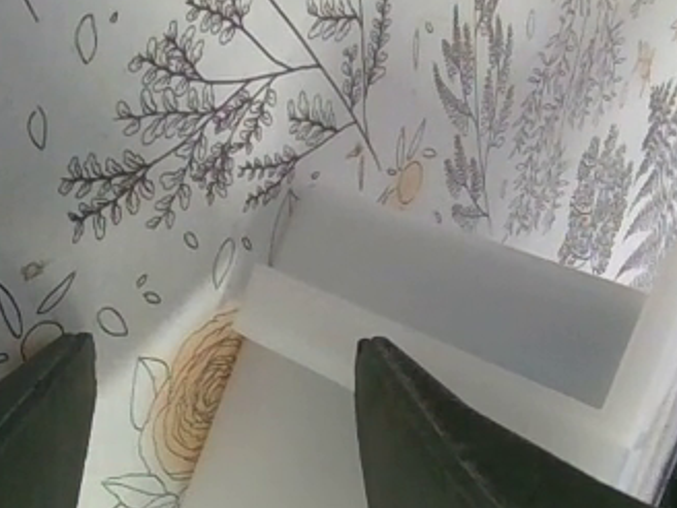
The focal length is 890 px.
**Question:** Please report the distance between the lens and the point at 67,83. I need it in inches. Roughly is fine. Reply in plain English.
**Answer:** The camera sees the point at 67,83 at a depth of 5 inches.

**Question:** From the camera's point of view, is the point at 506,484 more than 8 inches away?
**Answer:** No

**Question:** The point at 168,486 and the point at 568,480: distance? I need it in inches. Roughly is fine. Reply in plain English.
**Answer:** distance from the point at 168,486 to the point at 568,480 is roughly 4 inches

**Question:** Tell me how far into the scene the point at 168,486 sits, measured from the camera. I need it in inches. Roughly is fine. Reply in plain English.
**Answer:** Seen from the camera, the point at 168,486 lies at a depth of 7 inches.

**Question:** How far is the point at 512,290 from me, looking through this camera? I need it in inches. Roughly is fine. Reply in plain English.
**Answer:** Measured from the camera, the point at 512,290 is 7 inches away.

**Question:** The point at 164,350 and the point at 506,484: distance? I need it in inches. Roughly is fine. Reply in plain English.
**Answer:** The 3D distance between the point at 164,350 and the point at 506,484 comes to 4 inches.

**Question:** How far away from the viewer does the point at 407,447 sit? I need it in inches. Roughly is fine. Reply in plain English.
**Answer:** The z-distance from the camera to the point at 407,447 is 4 inches.

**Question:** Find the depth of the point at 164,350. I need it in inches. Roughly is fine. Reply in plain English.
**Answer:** The depth of the point at 164,350 is 7 inches.

